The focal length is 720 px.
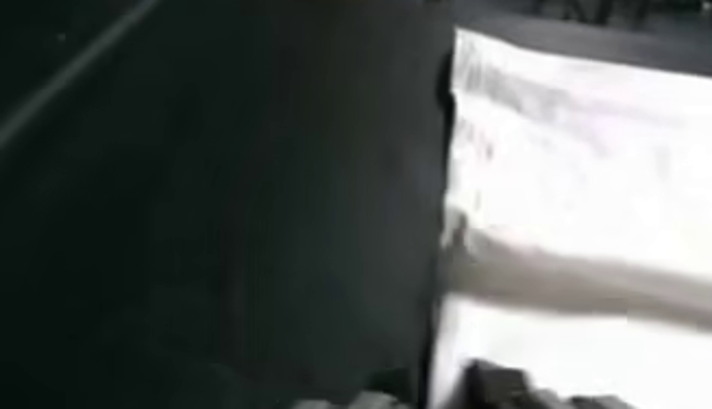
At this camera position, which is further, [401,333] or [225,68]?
[225,68]

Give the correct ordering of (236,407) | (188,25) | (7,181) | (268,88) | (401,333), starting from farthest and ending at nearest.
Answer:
(188,25)
(268,88)
(7,181)
(401,333)
(236,407)

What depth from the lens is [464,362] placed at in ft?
0.837

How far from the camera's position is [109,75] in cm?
39.4

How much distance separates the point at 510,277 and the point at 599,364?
0.047 metres

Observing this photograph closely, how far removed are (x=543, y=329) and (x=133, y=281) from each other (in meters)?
0.152

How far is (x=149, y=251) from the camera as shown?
0.912 feet

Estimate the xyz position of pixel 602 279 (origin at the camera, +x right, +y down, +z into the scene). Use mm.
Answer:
(97, 30, 274)

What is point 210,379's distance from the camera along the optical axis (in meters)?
0.230

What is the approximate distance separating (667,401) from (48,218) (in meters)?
0.243

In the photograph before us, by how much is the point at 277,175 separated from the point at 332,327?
9.9 cm

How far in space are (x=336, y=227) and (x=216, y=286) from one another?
0.059m

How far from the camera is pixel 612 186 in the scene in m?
0.338

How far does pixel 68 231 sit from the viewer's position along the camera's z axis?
0.929 ft

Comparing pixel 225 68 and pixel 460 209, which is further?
pixel 225 68

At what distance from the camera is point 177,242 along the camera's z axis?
28.4 cm

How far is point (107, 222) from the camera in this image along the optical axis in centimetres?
29.0

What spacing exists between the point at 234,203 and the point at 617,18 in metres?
3.304

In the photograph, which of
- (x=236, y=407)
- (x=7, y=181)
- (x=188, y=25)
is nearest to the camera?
(x=236, y=407)

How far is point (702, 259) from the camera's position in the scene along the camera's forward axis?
287mm

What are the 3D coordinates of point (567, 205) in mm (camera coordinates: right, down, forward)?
(99, 1, 326)

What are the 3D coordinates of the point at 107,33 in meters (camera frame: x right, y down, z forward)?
(-0.145, -0.100, 0.436)

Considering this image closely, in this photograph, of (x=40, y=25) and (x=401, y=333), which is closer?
(x=401, y=333)
